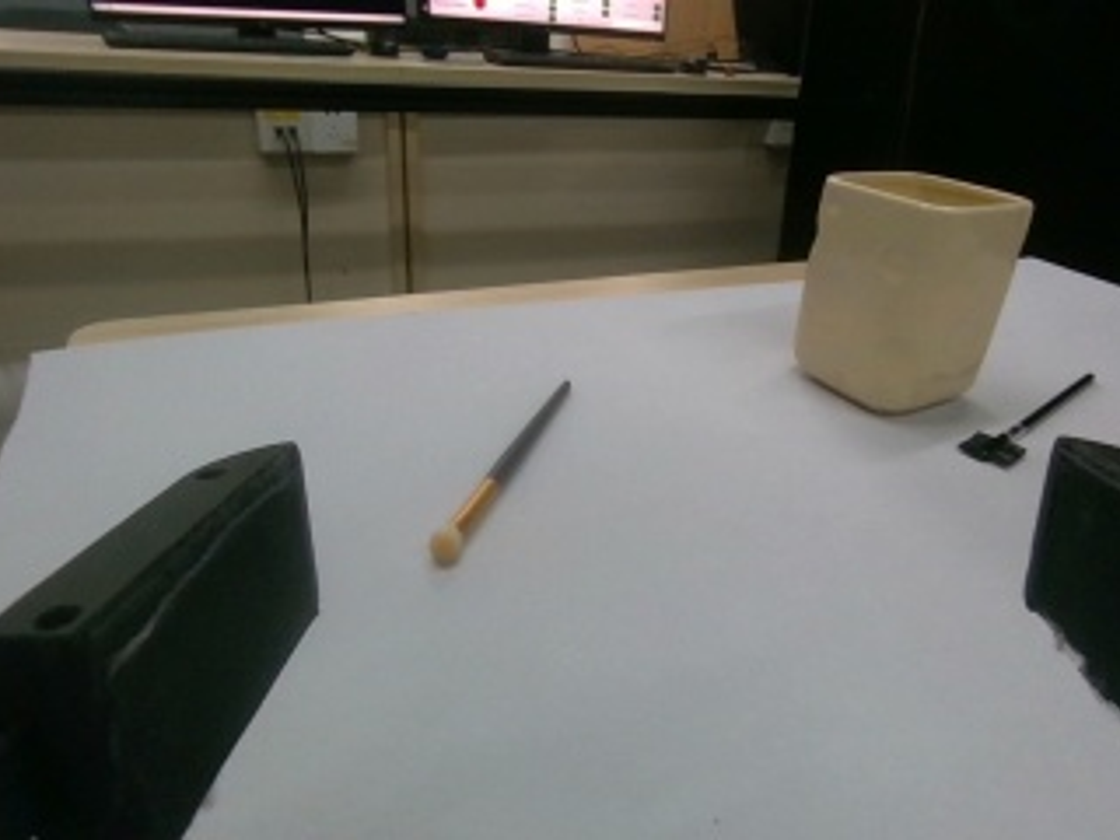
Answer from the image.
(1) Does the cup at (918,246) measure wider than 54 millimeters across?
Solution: Yes
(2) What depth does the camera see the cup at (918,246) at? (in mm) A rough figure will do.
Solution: 355 millimeters
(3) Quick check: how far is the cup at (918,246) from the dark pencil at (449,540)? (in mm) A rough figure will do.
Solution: 253 millimeters
